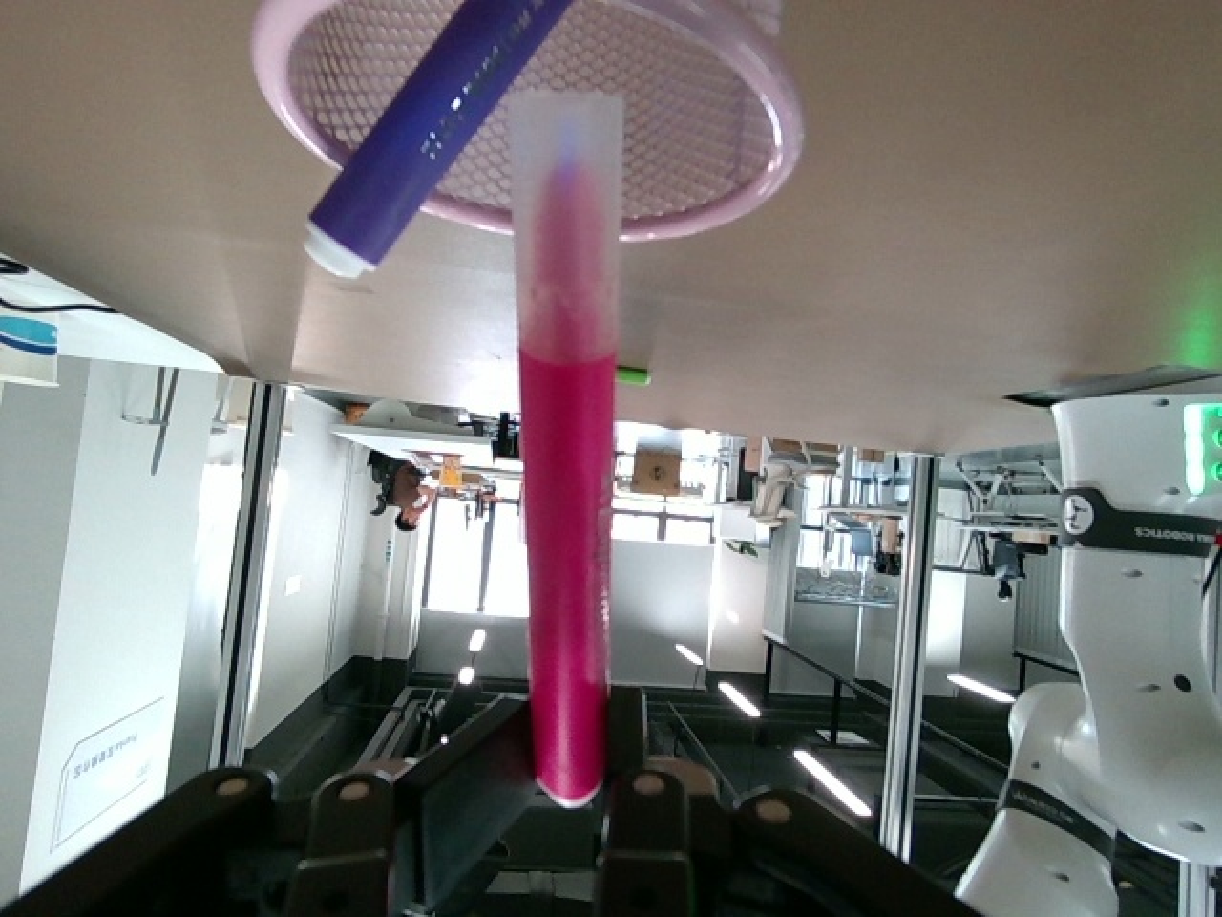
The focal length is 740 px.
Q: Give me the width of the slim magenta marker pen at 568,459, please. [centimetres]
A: 1.4 cm.
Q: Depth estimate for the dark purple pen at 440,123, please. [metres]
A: 0.133 m.
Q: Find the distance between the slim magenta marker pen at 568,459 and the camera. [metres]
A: 0.108 m.
